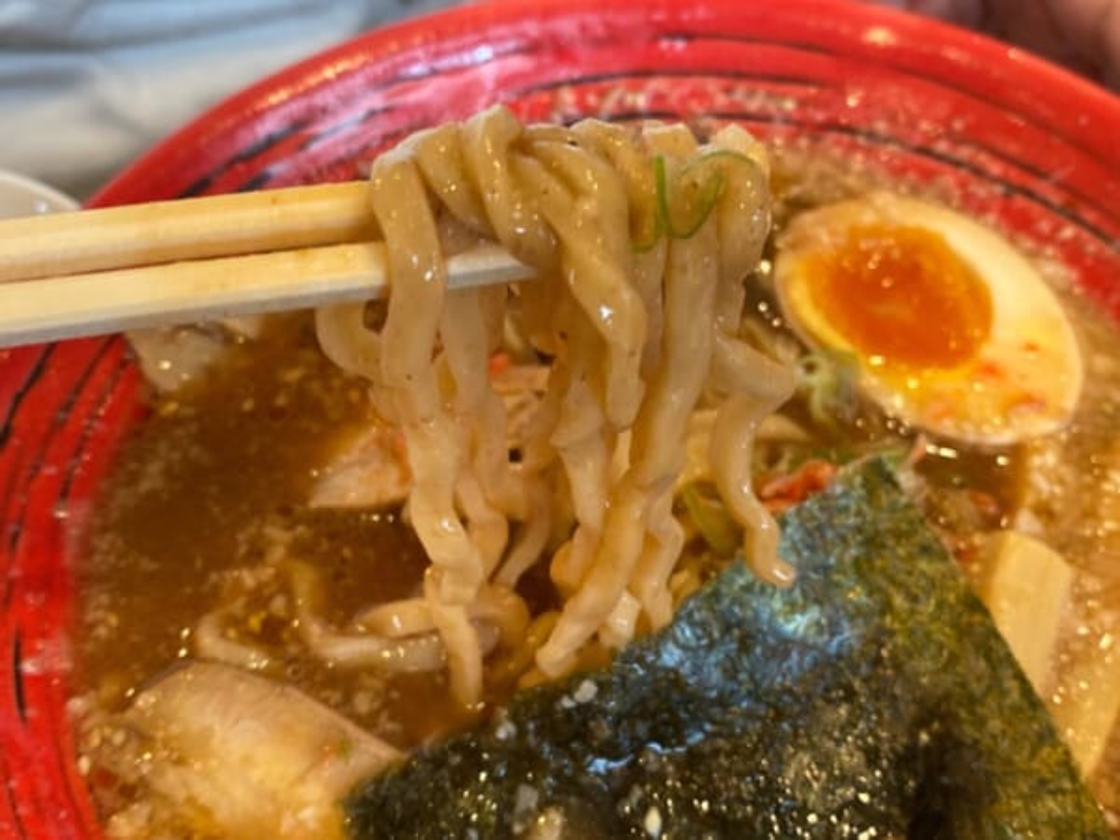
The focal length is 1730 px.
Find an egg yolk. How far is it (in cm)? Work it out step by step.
Pixel: (900, 295)
Edges: (811, 258), (988, 333)
Size in the image = √((988 - 811)² + (333 - 258)²) = 192 px
Real size ≈ 3.3 cm
Depth = focal length × real size / size in the image = 1730 × 3.3 / 192 = 29.7 cm
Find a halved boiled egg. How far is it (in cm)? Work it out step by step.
Pixel: (932, 316)
Edges: (790, 226), (1074, 406)
Size in the image = √((1074 - 790)² + (406 - 226)²) = 336 px
Real size ≈ 5.7 cm
Depth = focal length × real size / size in the image = 1730 × 5.7 / 336 = 29.3 cm
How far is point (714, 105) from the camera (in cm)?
31.3
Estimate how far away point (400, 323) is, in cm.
20.8
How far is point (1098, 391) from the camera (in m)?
0.285
